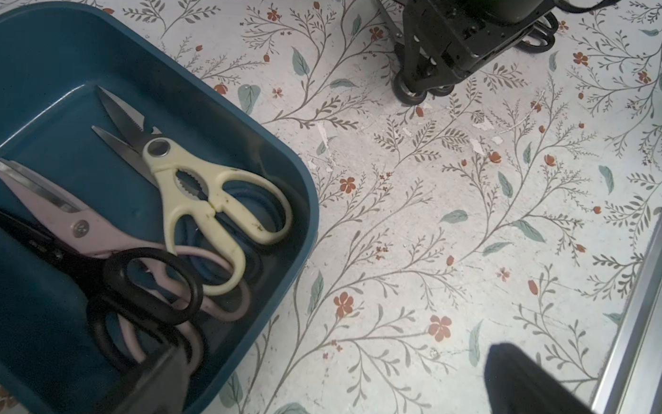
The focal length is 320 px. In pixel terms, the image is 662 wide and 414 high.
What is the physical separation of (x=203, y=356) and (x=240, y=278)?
0.172ft

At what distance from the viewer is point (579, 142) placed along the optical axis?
31.2 cm

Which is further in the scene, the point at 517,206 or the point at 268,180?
the point at 517,206

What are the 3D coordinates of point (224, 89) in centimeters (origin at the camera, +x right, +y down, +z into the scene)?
(-9.5, -9.8, 27.6)

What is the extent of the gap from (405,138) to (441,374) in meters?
0.177

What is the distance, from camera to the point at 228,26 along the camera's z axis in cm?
29.5

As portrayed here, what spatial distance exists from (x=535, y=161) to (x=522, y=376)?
0.901ft

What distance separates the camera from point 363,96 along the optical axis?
11.58 inches

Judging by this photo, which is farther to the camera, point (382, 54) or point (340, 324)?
point (382, 54)

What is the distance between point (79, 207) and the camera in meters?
0.223

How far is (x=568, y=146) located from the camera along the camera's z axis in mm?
309

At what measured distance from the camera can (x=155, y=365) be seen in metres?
0.086

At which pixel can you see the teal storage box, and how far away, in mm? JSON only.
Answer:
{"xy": [24, 19], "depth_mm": 200}

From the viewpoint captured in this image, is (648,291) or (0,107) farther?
(648,291)

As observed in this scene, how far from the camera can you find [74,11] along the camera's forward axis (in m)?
0.204

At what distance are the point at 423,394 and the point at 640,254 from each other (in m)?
0.233

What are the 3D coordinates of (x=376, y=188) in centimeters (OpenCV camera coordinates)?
(3.8, -1.5, 26.9)

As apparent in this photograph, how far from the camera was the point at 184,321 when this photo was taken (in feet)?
0.637
